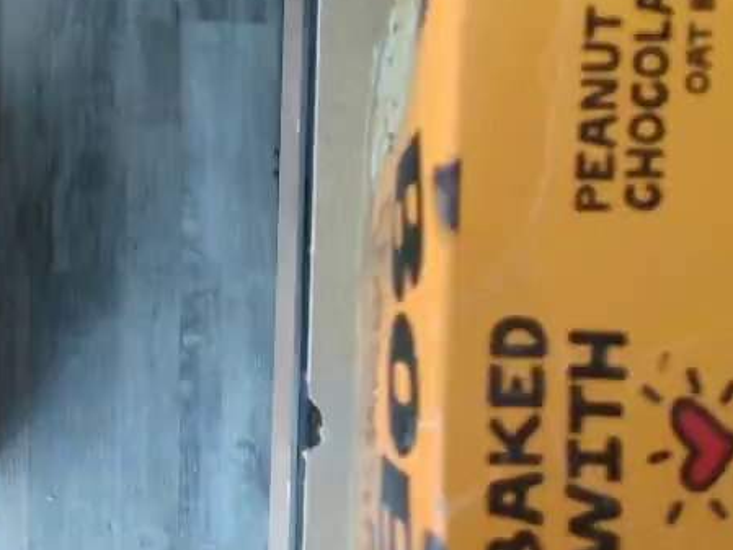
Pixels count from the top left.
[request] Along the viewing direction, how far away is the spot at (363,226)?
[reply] 25.6 centimeters.
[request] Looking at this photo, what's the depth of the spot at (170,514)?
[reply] 96.1 centimeters.
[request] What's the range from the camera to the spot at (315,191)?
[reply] 25.7 centimeters.
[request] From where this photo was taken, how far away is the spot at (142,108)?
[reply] 96.3 centimeters.
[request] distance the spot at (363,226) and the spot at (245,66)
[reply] 75.4 centimeters.
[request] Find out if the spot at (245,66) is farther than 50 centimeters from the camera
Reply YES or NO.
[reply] YES.
